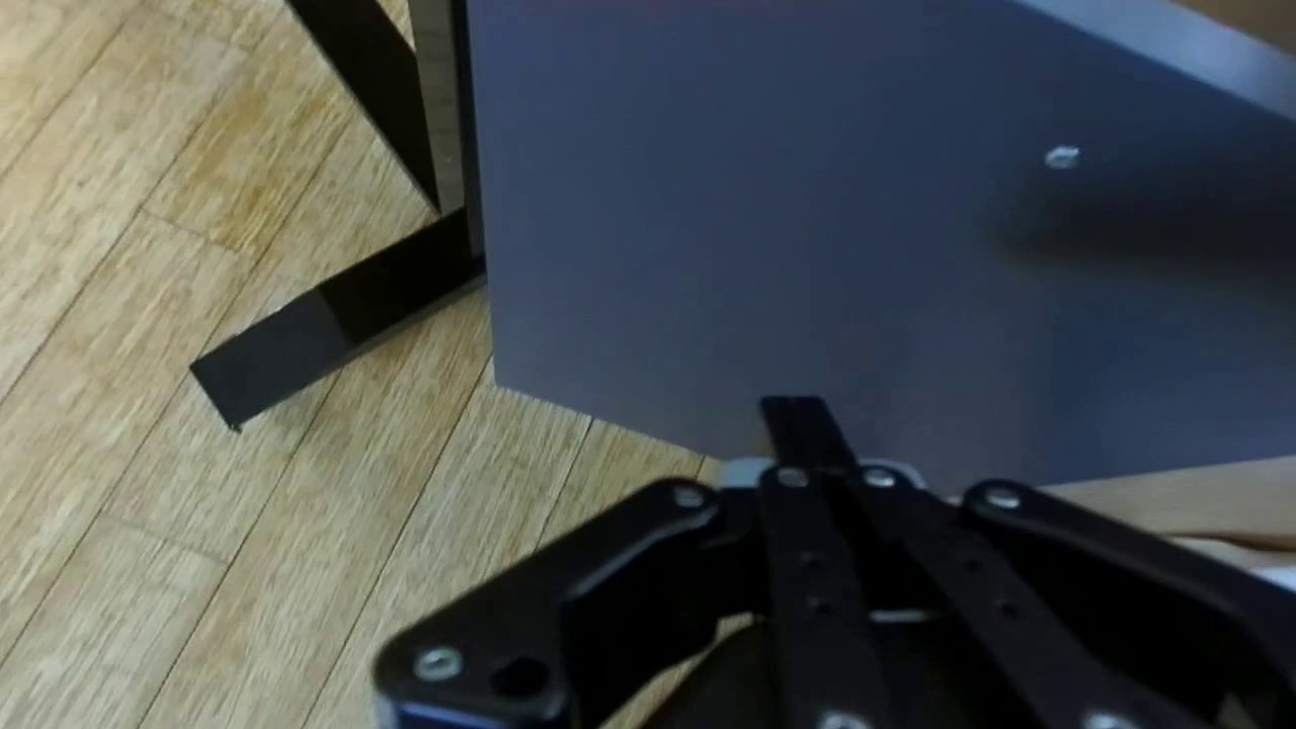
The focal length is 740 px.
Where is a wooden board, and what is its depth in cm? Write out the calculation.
Pixel: (83, 671)
Endpoints: (42, 606), (164, 675)
Size in the image = sqrt((164 - 42)^2 + (675 - 606)^2) = 140 px
Real size: about 13.2 cm
Depth = focal length * real size / size in the image = 740 * 13.2 / 140 = 69.8 cm
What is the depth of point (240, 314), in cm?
79.8
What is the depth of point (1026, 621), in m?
0.086
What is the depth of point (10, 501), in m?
0.722
